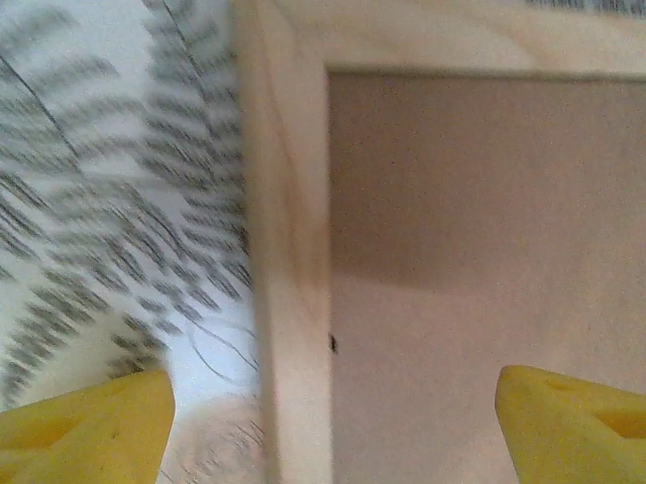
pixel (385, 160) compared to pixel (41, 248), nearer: pixel (41, 248)
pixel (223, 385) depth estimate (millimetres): 104
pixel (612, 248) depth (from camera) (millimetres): 150
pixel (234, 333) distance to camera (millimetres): 101
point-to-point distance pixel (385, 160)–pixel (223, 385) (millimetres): 73
